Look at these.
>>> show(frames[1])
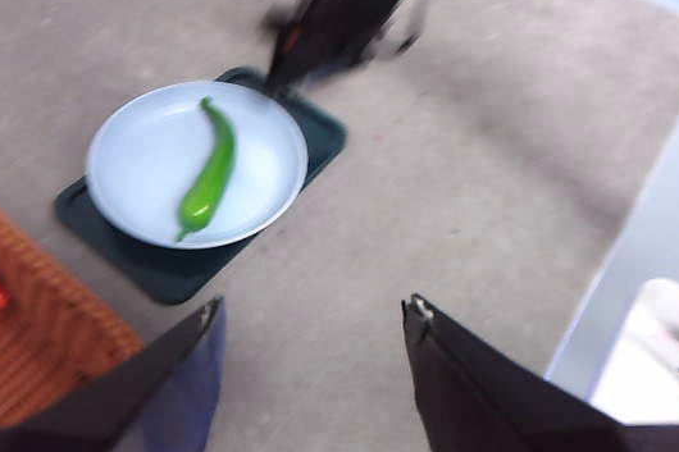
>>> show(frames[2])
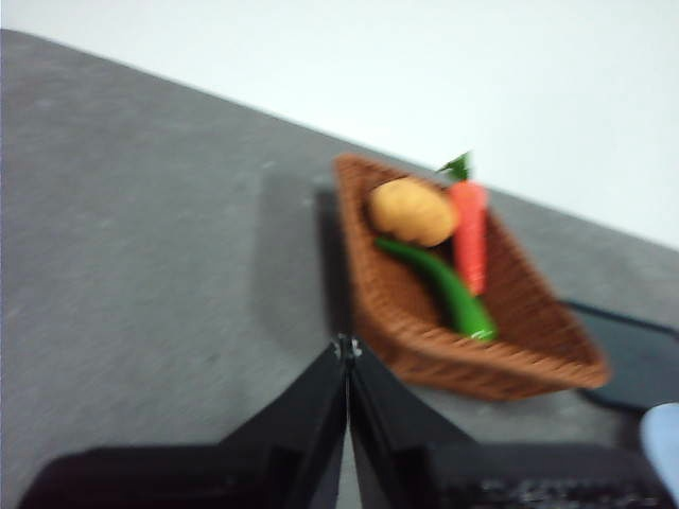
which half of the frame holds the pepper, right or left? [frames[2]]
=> Right.
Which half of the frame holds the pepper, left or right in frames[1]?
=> Left.
